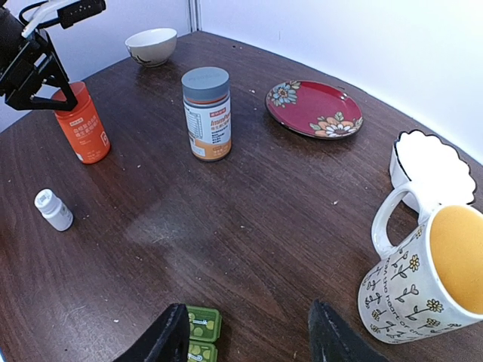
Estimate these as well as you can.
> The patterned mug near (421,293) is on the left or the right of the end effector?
right
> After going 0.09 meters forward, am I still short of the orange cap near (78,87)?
Yes.
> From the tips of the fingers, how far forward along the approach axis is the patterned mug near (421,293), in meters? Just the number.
0.021
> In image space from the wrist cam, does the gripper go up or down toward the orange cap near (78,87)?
up
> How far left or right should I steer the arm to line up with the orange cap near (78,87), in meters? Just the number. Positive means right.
-0.211
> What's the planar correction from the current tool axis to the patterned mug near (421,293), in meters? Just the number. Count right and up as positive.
0.107, -0.027
